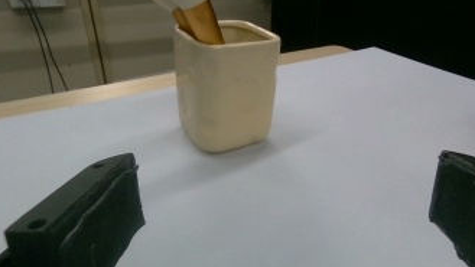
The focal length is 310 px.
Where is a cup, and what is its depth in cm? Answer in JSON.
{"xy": [225, 72], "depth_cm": 26.0}
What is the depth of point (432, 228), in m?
0.25
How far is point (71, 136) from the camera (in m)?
0.32
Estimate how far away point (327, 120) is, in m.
0.39
